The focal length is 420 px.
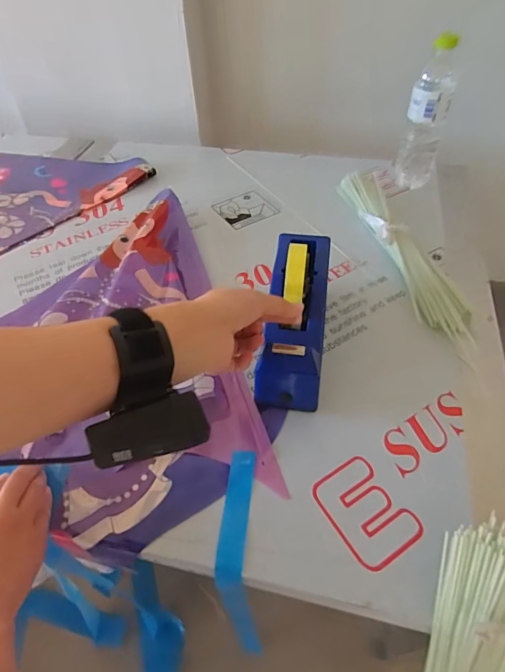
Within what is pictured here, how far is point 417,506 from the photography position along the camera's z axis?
40.2 centimetres

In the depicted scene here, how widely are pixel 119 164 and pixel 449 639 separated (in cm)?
88.7

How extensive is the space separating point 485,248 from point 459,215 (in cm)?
13.3

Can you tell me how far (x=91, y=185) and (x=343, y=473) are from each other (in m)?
0.71

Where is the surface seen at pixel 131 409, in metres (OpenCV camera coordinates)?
(-0.075, 0.046, 0.262)

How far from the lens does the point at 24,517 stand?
365mm

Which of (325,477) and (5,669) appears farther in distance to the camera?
(325,477)

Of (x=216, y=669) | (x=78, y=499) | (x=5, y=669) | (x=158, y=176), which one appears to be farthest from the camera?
(x=158, y=176)

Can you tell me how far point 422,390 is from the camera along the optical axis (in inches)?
19.14

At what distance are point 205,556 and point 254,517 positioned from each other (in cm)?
5.5

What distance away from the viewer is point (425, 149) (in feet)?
2.41

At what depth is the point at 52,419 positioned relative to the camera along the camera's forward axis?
0.798 feet

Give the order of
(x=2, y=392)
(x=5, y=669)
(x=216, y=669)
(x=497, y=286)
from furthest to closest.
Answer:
(x=497, y=286) > (x=216, y=669) > (x=5, y=669) > (x=2, y=392)

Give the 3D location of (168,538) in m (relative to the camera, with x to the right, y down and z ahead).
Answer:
(-0.078, 0.186, 0.389)

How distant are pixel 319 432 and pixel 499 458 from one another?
0.597 ft

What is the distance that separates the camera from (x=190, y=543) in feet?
1.27

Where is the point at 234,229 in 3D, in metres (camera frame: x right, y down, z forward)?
(-0.030, -0.182, 0.721)

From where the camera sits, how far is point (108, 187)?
0.80m

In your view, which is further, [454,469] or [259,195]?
[259,195]

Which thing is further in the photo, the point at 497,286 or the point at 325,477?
the point at 497,286

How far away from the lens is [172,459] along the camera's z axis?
441mm

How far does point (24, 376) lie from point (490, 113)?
121.0 centimetres

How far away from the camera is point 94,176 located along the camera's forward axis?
0.83 m
